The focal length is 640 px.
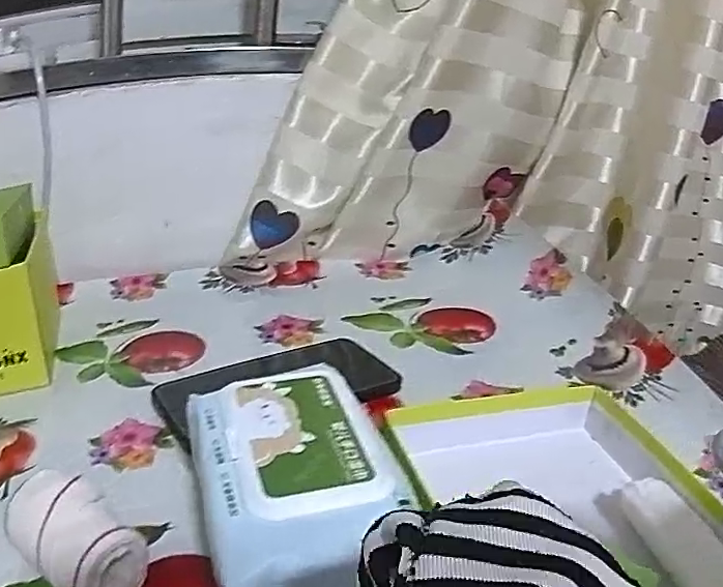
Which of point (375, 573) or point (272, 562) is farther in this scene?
point (272, 562)

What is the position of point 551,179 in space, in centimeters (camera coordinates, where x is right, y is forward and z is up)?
(19.6, 65.0, 12.7)

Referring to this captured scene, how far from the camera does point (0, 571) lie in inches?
10.48

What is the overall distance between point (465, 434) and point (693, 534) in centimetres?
15.0

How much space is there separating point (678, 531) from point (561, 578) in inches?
8.70

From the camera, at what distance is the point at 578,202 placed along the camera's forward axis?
2.241ft

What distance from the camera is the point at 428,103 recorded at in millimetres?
554

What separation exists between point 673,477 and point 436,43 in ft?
1.300

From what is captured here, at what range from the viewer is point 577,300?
0.529 meters

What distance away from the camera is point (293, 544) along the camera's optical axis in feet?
0.746

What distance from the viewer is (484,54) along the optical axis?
53.6 cm

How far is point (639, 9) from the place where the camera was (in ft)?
1.968

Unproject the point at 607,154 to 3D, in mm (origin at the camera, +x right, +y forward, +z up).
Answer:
(267, 668, 166)

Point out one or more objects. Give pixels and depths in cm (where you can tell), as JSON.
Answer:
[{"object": "folded white cloth", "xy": [690, 555], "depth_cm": 26.5}, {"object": "rolled black-and-white striped sock", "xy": [498, 560], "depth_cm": 10.7}, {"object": "black phone", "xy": [352, 364]}, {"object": "lime-edged white cardboard box", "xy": [503, 431], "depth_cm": 38.6}]

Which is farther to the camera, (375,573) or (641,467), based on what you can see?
(641,467)

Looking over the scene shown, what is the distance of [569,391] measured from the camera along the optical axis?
39.4 centimetres

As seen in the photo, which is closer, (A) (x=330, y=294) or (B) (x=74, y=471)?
(B) (x=74, y=471)

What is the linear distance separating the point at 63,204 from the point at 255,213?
18.6 centimetres
